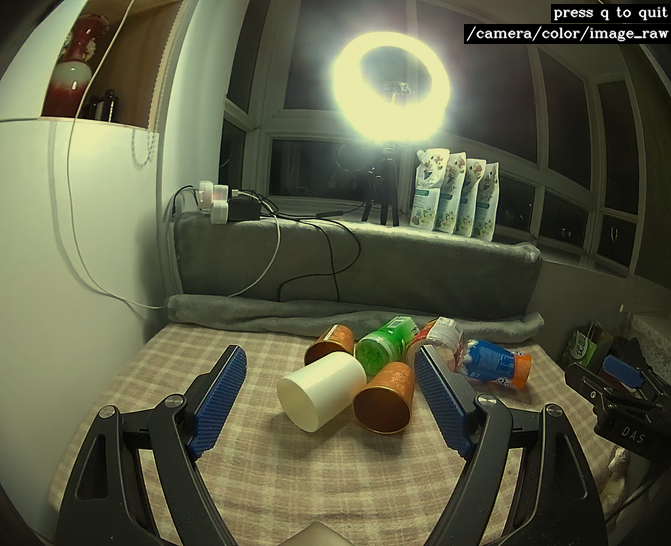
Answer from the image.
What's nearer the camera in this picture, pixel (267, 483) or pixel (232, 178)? pixel (267, 483)
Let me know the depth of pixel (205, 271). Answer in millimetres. 492 millimeters
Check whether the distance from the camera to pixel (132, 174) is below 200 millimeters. nope
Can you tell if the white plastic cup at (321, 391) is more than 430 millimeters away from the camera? nope
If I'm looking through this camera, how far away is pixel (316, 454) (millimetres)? 241 millimeters
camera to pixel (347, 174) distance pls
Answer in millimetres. 1199 millimeters
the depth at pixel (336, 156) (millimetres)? 1159 millimeters
